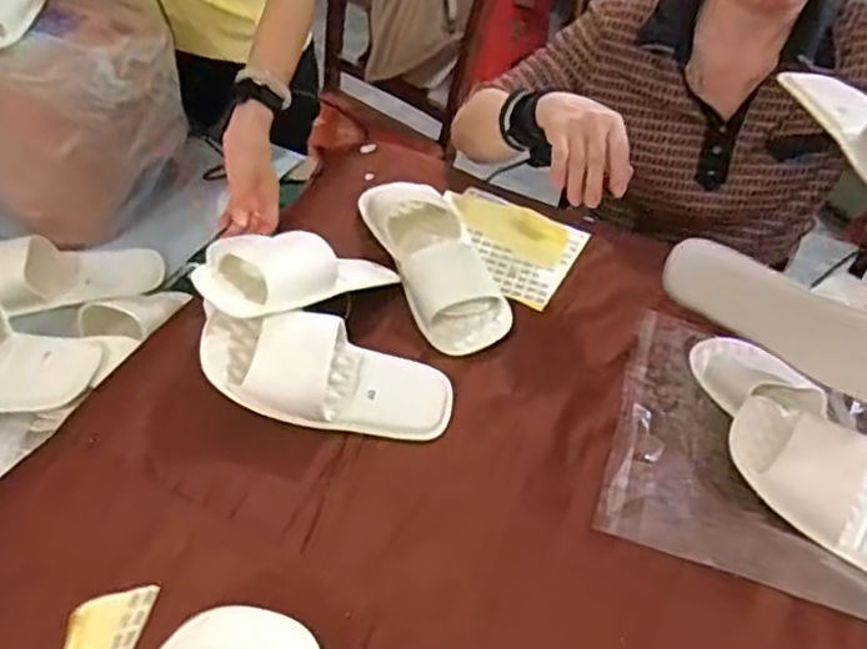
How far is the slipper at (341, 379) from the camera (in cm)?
73.1
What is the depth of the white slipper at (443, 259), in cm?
88.6
